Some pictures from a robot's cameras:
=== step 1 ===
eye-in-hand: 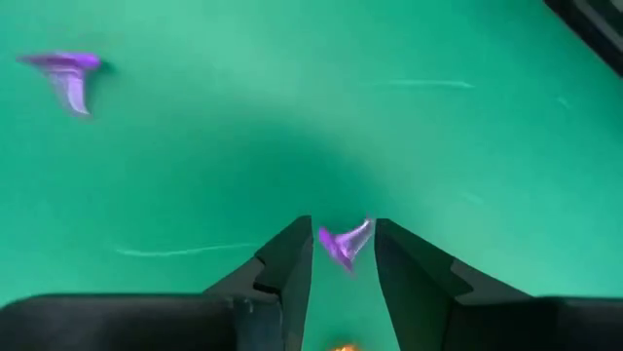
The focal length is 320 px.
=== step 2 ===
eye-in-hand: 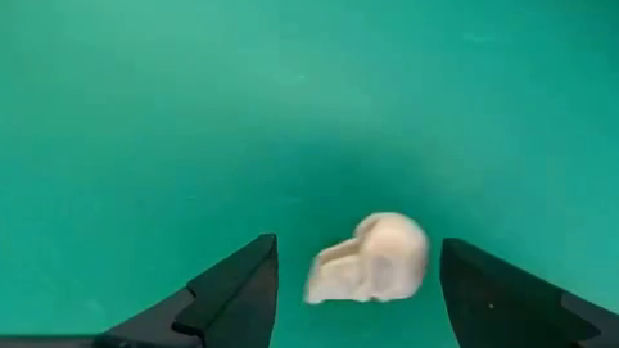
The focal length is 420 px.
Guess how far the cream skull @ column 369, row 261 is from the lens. 106 millimetres.
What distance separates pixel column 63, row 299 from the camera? 129 millimetres.
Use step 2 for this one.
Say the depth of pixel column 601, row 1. 112 millimetres.
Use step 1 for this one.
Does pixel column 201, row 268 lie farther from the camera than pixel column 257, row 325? Yes.
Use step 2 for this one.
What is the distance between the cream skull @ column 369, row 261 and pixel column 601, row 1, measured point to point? 95 millimetres.
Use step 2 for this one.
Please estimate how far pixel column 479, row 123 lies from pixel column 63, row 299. 134 millimetres.
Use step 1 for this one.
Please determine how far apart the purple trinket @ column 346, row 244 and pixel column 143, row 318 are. 95 millimetres.
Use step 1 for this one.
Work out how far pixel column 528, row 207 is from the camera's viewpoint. 125 millimetres.
